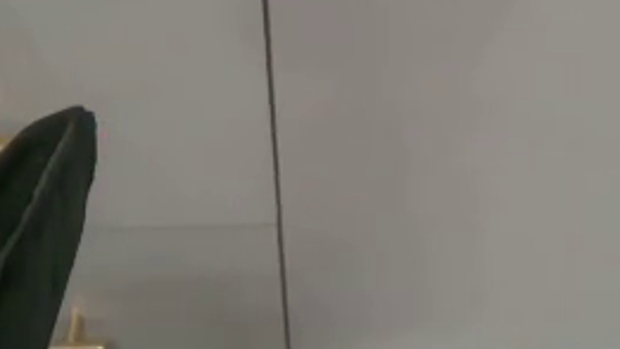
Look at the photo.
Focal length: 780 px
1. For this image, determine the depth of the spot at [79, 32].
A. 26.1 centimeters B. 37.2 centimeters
B. 37.2 centimeters
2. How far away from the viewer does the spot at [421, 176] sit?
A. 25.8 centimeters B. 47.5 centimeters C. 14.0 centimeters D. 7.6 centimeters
B. 47.5 centimeters
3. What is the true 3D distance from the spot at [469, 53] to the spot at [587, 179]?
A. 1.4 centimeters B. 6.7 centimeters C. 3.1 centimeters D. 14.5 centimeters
D. 14.5 centimeters
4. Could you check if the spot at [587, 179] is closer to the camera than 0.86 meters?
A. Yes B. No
A. Yes
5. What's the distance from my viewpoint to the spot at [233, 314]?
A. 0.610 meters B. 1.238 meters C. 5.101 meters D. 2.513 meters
A. 0.610 meters
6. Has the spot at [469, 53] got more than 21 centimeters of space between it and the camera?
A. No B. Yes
B. Yes
